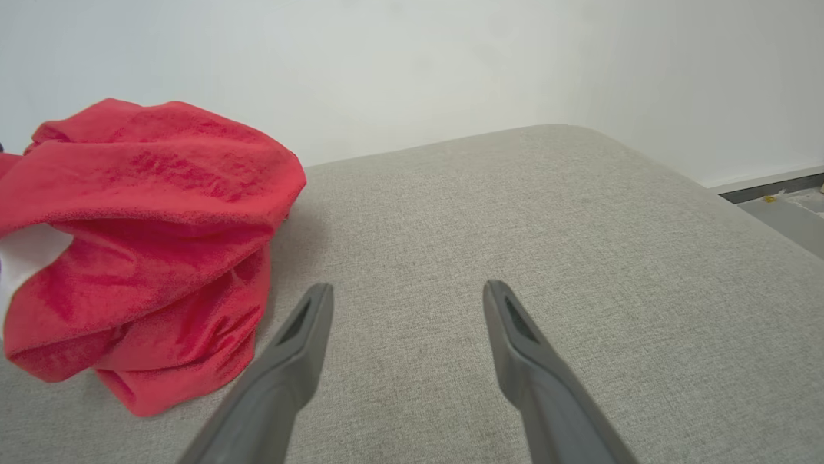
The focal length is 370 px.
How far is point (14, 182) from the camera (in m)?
0.16
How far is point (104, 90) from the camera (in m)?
0.54
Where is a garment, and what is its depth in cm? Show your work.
Location: (136, 230)
Edges: (57, 382), (160, 105)
Span in the image = √((160 − 57)² + (382 − 105)²) = 296 px
True span ≈ 15.7 cm
Distance = focal length × true span ÷ span in the image = 370 × 15.7 ÷ 296 = 19.6 cm
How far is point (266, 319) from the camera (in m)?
0.25
